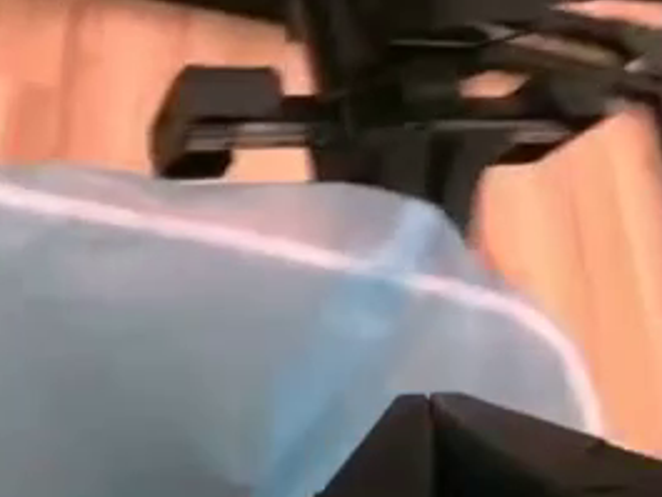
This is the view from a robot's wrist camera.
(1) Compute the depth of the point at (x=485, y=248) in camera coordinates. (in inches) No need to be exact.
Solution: It's 23 inches away.
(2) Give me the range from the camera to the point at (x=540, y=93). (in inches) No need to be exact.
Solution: Depth: 13 inches.
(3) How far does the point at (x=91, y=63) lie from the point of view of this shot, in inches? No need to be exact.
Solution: The depth is 22 inches.
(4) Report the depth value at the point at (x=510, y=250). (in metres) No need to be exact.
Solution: It's 0.60 metres away.
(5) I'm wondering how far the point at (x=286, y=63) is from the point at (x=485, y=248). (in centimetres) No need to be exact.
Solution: Roughly 20 centimetres in a straight line.
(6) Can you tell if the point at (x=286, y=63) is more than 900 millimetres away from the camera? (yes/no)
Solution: no
